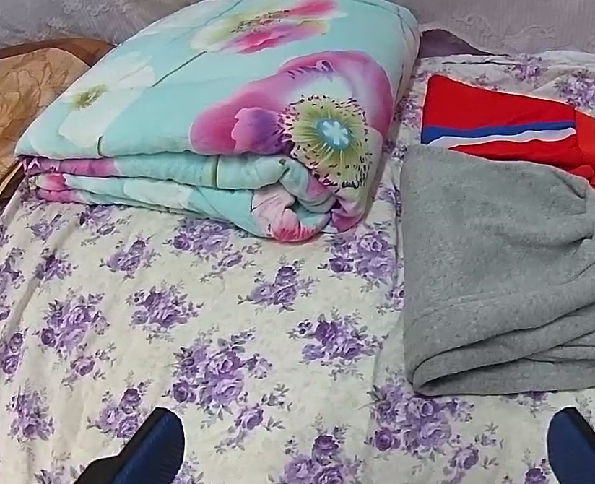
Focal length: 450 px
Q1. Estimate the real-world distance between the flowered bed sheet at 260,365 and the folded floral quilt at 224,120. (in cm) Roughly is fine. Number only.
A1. 22

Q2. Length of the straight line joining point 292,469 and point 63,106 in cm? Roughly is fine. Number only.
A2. 50

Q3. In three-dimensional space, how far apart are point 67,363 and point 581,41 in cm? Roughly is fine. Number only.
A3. 79

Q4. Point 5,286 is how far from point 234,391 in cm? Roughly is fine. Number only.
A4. 29

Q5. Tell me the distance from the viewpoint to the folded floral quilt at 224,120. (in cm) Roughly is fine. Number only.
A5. 40

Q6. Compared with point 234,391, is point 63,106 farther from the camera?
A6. yes

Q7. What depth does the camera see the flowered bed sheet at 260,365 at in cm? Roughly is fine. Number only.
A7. 33

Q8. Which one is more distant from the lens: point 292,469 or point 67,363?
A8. point 67,363

